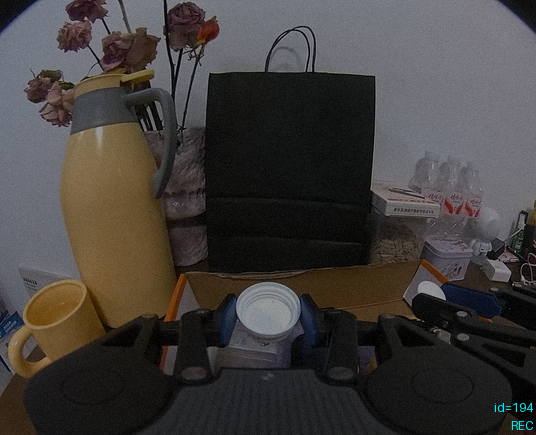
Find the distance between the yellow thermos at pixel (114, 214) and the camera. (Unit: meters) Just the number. 0.231
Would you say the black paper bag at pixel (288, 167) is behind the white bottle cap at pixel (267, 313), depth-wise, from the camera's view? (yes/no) yes
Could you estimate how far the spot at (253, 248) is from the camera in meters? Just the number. 0.405
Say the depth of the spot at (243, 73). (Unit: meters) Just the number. 0.309
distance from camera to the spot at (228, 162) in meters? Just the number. 0.360
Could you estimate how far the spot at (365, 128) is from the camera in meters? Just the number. 0.310
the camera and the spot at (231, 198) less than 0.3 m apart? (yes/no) no
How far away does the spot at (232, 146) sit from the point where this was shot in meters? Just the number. 0.349
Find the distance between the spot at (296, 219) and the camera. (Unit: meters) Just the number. 0.383
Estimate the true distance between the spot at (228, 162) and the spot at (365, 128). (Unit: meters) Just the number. 0.209
